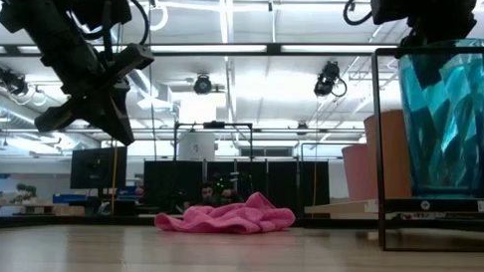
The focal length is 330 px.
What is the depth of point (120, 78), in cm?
43.3
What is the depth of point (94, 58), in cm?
42.4
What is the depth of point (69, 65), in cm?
40.8
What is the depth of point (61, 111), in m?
0.45
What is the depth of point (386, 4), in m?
0.40
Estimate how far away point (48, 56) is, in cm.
40.8
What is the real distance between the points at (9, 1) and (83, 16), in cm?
10.4
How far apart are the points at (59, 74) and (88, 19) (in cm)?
8.6
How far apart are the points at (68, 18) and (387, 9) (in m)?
0.41
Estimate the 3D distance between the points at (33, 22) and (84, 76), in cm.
8.7
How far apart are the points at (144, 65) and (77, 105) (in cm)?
10.4
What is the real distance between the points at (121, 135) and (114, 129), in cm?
1.3
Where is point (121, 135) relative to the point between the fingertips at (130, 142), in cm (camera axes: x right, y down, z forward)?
-1.1, -1.1, -0.4
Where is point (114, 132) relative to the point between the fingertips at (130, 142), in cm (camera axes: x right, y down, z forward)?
-1.8, -1.3, -1.6
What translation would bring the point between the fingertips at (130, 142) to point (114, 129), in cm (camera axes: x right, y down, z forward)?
-2.0, -1.8, -1.1
